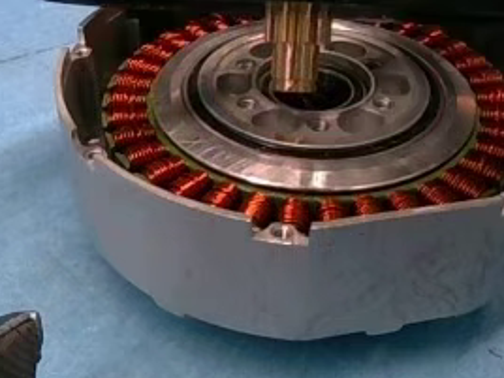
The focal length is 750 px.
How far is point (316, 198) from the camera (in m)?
0.118
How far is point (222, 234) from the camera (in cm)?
10.5
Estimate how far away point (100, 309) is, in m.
0.134
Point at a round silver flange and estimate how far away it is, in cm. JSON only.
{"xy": [392, 113], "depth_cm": 13.1}
